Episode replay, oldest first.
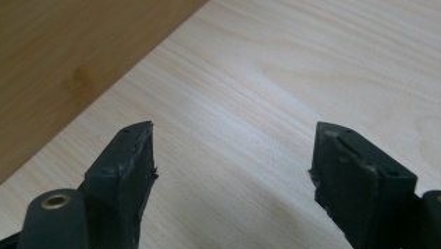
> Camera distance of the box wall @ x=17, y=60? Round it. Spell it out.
ten centimetres
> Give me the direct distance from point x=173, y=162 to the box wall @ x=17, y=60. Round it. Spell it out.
seven centimetres
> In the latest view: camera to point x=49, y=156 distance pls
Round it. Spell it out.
thirteen centimetres
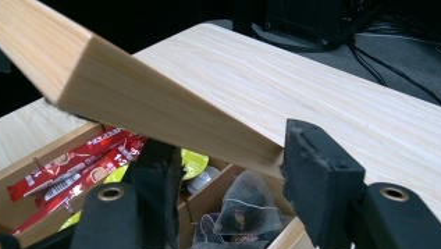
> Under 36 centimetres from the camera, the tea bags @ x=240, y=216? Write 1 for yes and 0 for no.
1
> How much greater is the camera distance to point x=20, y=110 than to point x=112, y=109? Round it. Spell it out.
forty centimetres
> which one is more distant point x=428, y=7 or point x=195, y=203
point x=428, y=7
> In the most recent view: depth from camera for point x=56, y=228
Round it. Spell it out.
twenty-three centimetres
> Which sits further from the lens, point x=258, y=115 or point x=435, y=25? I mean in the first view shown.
point x=435, y=25
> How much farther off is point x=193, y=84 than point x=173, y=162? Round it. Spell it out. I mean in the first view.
two centimetres
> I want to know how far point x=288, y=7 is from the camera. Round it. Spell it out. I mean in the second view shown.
one hundred sixty-eight centimetres
